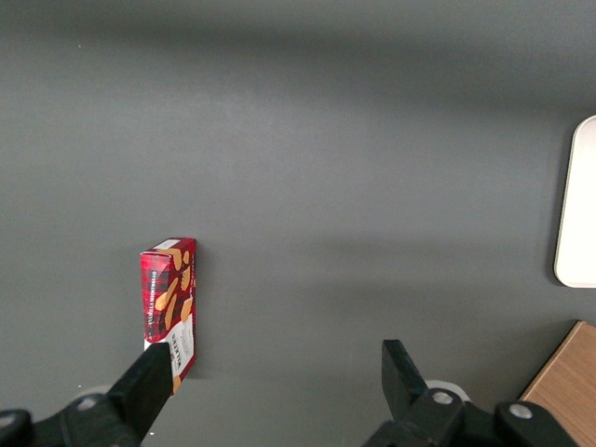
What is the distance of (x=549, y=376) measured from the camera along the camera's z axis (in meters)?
0.543

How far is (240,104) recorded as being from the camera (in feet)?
1.674

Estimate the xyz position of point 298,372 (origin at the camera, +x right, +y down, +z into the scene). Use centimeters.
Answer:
(-0.3, 22.8, 56.7)

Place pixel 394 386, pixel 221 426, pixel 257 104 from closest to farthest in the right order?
pixel 394 386, pixel 257 104, pixel 221 426

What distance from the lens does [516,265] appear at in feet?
1.809

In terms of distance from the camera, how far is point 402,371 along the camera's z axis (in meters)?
0.116

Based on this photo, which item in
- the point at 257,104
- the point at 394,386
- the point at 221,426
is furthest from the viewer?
the point at 221,426

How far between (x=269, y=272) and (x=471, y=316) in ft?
1.052

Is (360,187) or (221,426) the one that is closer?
(360,187)

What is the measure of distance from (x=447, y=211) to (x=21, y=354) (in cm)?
68.5

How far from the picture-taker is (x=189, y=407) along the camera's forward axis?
0.573 meters

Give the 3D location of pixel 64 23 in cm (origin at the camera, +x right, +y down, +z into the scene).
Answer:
(-32.3, -28.1, 49.3)

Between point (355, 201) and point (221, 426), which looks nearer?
point (355, 201)

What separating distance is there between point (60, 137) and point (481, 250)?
64.2 centimetres

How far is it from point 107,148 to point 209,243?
19.9 cm

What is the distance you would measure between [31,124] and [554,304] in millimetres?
826

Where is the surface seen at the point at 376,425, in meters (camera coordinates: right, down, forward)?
(0.126, 0.326, 0.594)

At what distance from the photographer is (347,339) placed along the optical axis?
560mm

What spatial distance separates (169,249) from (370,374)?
365 millimetres

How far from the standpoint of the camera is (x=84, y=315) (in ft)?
1.796

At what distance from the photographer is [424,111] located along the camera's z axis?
1.692 ft

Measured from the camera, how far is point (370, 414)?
1.906 ft

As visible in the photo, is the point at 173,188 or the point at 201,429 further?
the point at 201,429
